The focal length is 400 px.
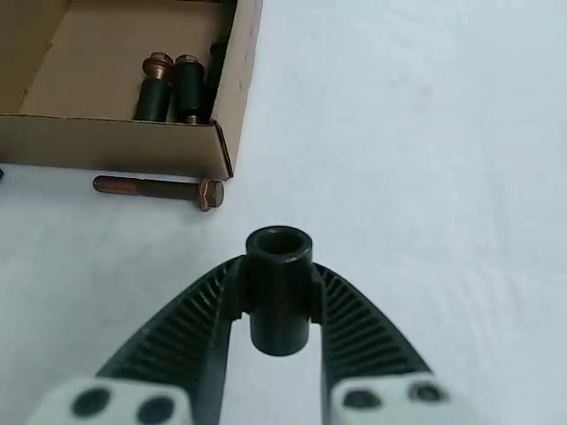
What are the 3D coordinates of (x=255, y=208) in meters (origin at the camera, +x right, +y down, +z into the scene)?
(-0.021, -0.002, 0.227)

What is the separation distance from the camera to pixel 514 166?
0.780ft

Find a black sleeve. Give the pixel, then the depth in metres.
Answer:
(277, 274), 0.118 metres

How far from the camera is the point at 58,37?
28.7 centimetres

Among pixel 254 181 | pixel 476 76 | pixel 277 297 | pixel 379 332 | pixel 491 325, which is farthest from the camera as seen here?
pixel 476 76

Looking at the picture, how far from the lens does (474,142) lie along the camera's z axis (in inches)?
9.66

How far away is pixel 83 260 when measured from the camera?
8.48 inches

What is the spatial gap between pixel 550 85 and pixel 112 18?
0.310 m

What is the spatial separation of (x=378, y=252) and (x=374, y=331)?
12.1 cm

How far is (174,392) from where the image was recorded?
0.075m

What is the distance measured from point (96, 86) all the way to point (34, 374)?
178mm

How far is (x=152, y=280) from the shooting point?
210 mm

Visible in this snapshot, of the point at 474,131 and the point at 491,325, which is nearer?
the point at 491,325

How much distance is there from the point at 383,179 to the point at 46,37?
0.253 metres

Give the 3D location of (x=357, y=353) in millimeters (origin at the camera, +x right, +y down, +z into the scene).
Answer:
(15, 32, 90)

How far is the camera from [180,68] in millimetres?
249

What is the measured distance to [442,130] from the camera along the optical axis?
0.249 meters

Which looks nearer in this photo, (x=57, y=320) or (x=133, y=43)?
(x=57, y=320)
